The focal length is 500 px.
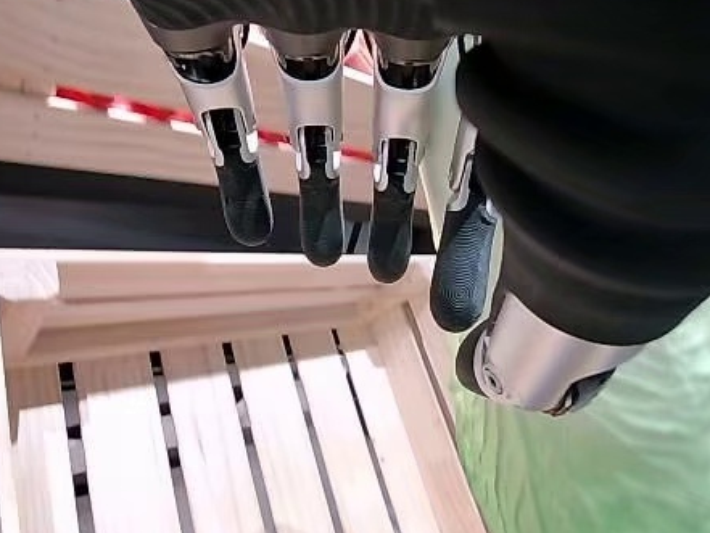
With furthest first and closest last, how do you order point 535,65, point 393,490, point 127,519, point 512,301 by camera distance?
point 393,490
point 127,519
point 512,301
point 535,65

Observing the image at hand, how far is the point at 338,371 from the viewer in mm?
622

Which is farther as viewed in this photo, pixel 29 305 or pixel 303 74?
pixel 29 305

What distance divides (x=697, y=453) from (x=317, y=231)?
13.5cm

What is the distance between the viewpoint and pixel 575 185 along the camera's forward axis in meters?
0.061

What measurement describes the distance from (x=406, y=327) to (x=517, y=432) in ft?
1.708

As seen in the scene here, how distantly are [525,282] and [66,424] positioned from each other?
1.472 ft

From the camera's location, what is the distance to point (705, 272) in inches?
2.43

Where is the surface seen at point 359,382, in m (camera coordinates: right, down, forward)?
(0.007, 0.147, 0.629)

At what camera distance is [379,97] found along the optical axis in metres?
0.142

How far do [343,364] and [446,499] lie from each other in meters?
0.203

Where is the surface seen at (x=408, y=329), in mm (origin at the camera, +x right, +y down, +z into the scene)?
(68, 81, 639)

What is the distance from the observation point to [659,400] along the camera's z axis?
0.134 metres

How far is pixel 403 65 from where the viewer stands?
0.127 meters

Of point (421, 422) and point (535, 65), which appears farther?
point (421, 422)

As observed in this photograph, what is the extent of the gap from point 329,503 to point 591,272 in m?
0.531

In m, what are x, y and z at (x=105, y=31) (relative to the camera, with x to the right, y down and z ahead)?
(-0.142, -0.134, 0.299)

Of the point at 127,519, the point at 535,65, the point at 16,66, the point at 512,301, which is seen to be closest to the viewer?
the point at 535,65

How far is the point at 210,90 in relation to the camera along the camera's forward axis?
133 mm

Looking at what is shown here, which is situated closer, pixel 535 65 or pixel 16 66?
pixel 535 65

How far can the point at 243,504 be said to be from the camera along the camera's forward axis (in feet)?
1.558

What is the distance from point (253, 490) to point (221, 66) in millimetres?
454

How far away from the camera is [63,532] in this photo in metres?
0.382
